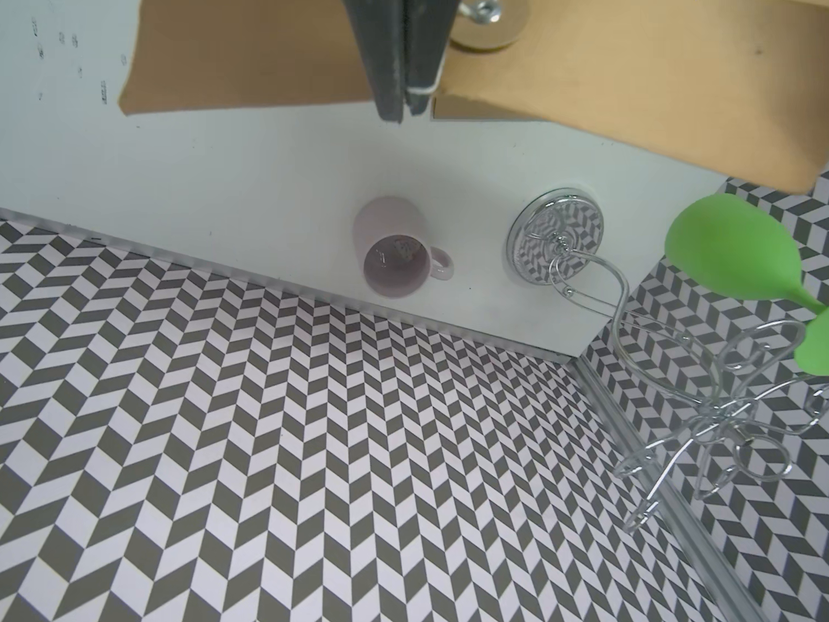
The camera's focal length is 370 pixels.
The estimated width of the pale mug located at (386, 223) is 9.7 cm.
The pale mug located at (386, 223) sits 45.2 cm from the camera.
